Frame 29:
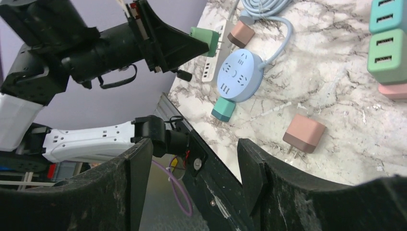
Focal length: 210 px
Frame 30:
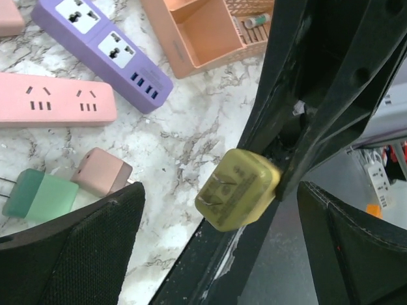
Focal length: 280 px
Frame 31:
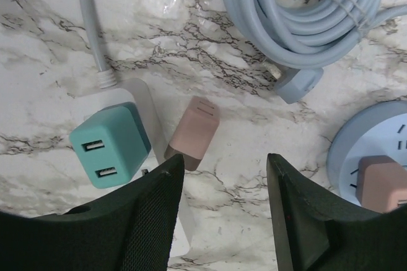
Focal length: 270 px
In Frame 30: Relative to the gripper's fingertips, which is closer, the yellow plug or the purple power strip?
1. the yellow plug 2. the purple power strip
1
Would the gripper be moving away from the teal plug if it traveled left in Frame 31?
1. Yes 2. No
2
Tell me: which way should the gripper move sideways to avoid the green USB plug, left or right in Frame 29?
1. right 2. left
2
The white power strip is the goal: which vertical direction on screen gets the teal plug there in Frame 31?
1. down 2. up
2
